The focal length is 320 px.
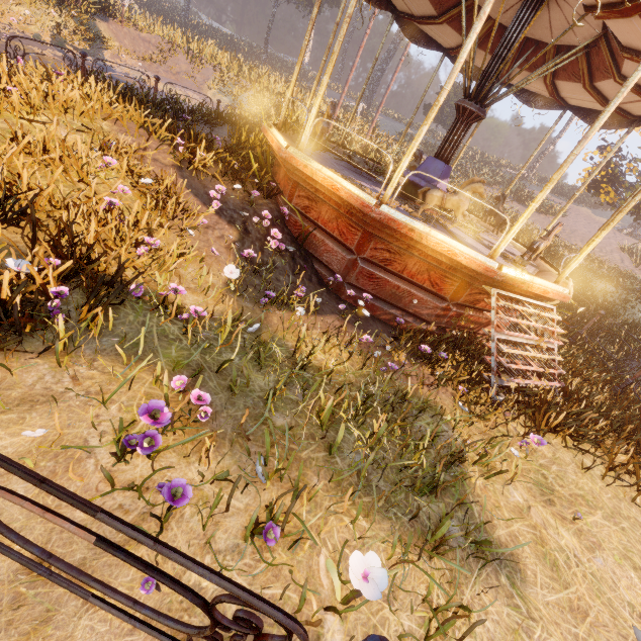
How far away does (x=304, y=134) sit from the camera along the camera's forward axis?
5.53 meters

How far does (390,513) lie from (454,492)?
34.0 inches

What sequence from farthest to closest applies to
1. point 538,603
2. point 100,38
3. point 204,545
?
1. point 100,38
2. point 538,603
3. point 204,545

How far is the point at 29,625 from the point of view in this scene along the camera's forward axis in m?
1.39

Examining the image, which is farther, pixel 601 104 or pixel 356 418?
pixel 601 104

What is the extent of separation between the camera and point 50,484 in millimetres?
1002

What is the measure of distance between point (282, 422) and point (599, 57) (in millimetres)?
8998

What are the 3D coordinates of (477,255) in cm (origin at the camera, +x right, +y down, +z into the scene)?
(234, -97, 482)

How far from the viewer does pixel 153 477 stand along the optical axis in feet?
6.72

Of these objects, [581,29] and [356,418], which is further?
[581,29]

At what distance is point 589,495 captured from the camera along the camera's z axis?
379 centimetres

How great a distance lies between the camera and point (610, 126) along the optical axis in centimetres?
799

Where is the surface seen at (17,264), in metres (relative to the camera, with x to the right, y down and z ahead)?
(-2.35, -0.44, 2.51)

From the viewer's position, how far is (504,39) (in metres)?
6.37

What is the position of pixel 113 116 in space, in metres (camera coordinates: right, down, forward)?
(-3.42, -3.37, 5.35)

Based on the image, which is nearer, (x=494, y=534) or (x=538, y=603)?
(x=538, y=603)

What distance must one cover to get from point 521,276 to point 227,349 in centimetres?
457

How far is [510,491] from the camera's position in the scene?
346 centimetres

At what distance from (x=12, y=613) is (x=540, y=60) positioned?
11488 mm

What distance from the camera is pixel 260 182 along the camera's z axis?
22.3ft

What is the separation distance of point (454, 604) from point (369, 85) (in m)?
50.6

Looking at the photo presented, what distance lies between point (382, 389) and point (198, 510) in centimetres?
263

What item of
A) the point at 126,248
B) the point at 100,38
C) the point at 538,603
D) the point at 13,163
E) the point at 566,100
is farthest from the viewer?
the point at 100,38
